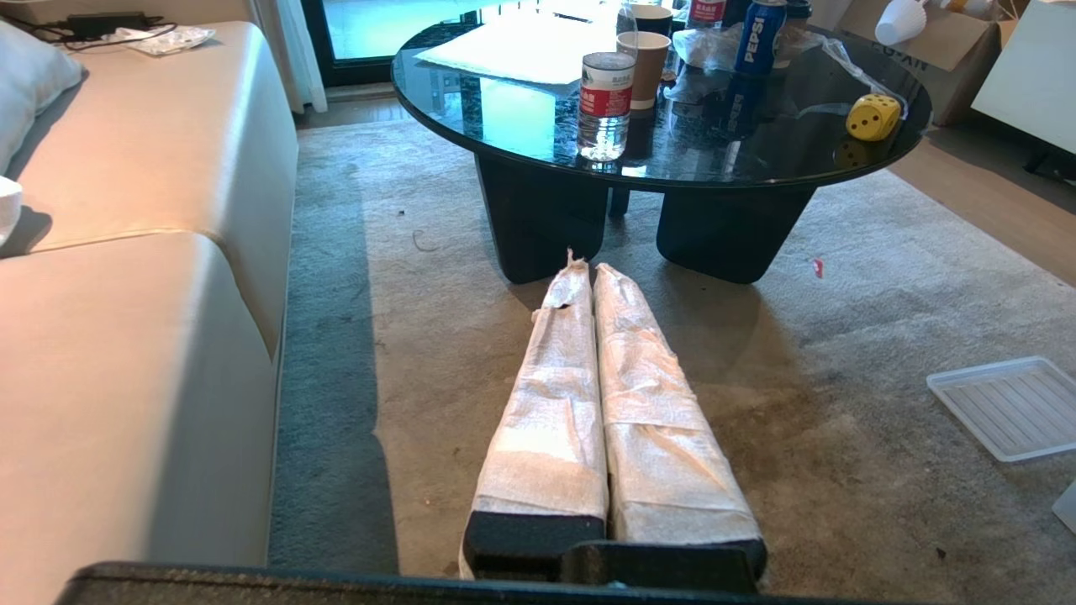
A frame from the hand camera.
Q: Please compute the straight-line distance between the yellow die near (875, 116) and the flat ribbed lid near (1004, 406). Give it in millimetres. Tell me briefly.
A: 624 mm
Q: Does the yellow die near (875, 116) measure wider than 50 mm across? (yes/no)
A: yes
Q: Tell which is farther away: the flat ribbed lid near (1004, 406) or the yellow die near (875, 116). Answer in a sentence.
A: The flat ribbed lid is further away.
